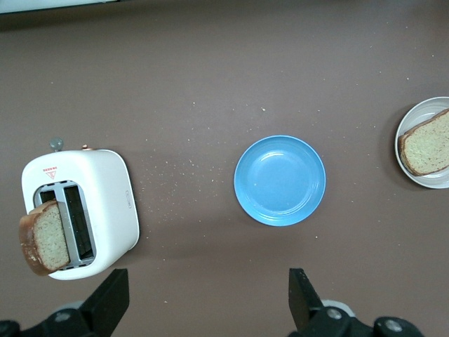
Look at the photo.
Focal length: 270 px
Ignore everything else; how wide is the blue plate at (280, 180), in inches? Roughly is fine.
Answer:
8 in
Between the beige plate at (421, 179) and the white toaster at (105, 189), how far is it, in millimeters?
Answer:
655 mm
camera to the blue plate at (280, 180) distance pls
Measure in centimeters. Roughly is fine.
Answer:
60 cm
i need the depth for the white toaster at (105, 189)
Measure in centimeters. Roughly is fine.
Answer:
48 cm
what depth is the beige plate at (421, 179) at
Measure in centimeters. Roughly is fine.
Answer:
59 cm
